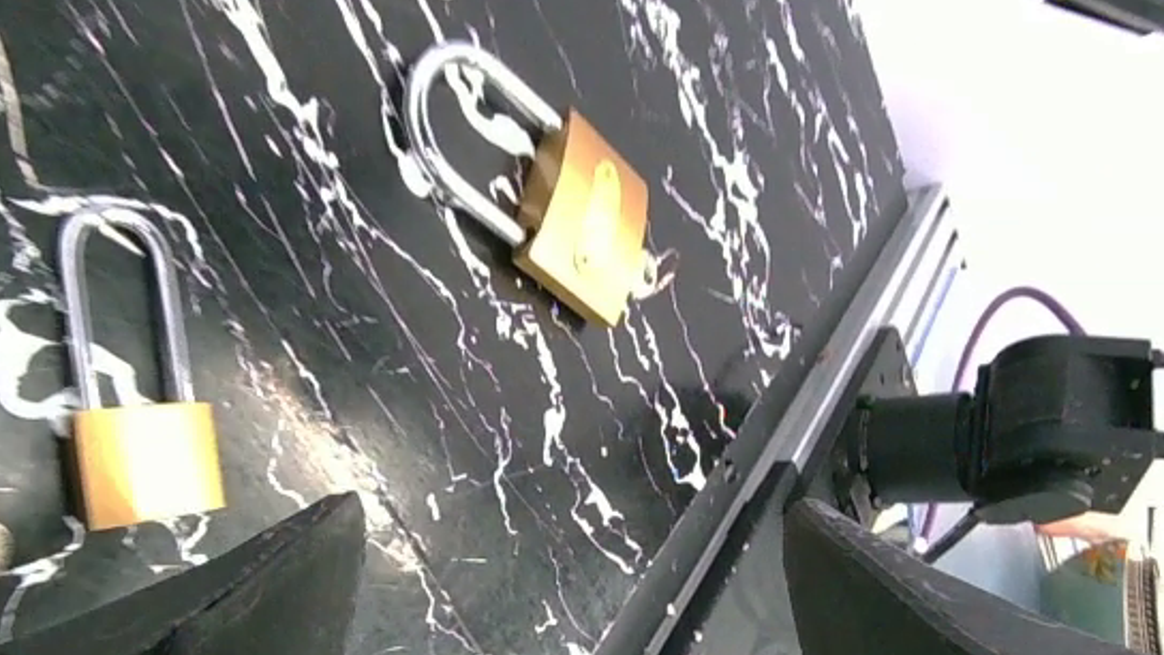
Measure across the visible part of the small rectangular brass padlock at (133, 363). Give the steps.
Actual size ~ 7.3 cm
Edges: (113, 211), (155, 518)
Size in the image = sqrt((155 - 113)**2 + (518 - 211)**2) = 310 px
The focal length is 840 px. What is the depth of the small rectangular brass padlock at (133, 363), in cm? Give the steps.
Distance from the camera = focal length * actual size / size in the image = 840 * 7.3 / 310 = 19.8 cm
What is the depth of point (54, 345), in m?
0.183
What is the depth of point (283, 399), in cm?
22.4
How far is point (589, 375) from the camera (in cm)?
32.2
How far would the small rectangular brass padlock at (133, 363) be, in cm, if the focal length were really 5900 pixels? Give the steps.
Distance from the camera = focal length * actual size / size in the image = 5900 * 7.3 / 310 = 138.9 cm
